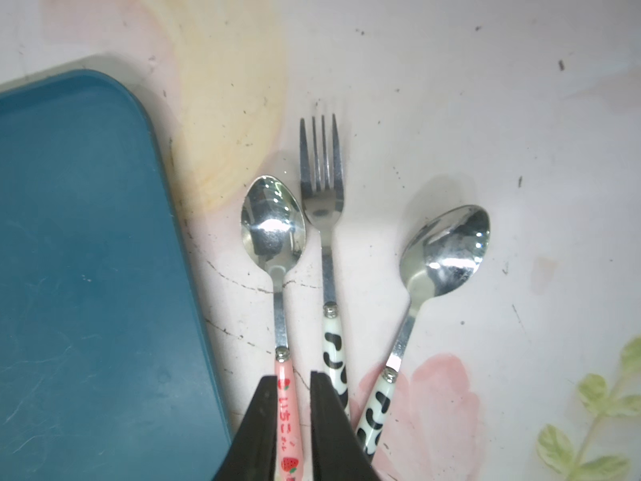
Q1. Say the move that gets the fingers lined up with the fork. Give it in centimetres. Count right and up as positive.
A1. 1.6, 3.9

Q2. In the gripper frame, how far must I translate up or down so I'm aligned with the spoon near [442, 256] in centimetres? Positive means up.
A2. 2.1

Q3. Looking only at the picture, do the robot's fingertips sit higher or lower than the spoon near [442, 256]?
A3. lower

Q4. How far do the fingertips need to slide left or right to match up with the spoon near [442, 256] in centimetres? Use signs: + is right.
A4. 7.3

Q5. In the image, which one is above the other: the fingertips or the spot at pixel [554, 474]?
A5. the fingertips

